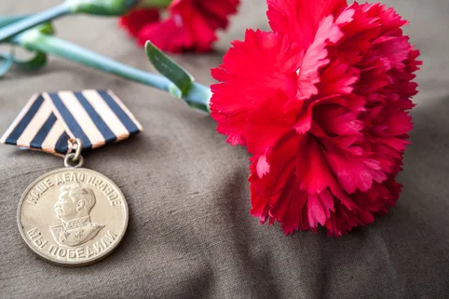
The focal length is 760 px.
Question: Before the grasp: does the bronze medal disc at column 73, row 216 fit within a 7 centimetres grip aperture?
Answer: yep

